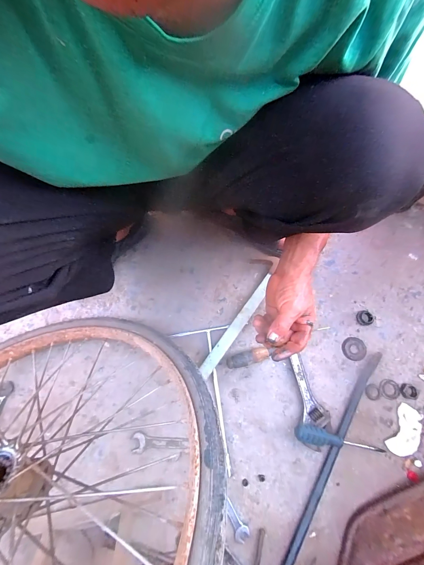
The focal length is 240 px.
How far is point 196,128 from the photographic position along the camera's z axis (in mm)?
233

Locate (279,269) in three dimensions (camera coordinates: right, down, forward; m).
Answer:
(0.113, -0.021, 0.392)

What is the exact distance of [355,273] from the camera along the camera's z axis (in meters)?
0.586

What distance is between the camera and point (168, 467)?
477 millimetres

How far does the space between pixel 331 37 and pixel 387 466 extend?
26.35 inches

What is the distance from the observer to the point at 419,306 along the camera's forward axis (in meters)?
0.565

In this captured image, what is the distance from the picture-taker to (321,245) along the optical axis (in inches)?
15.04

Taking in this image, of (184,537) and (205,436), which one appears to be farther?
(205,436)

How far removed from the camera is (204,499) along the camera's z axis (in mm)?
274

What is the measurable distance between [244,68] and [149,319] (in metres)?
0.487

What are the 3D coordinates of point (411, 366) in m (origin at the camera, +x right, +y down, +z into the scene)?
(0.447, 0.189, 0.526)

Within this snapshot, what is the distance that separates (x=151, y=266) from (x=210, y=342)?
240mm

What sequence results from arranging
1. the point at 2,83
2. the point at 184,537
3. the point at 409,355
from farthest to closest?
the point at 409,355
the point at 184,537
the point at 2,83

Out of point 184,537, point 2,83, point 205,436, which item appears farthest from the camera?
point 205,436

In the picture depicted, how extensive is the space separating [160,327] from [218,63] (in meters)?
0.482

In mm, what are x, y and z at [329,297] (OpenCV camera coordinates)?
(286, 37, 573)

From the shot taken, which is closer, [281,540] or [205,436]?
[205,436]

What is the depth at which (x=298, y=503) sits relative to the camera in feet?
1.497

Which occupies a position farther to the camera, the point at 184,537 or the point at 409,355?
the point at 409,355

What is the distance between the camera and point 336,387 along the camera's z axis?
0.517 meters

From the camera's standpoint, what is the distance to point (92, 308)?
1.873 ft

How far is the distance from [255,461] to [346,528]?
0.194 meters

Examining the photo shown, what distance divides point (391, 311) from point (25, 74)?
2.341ft
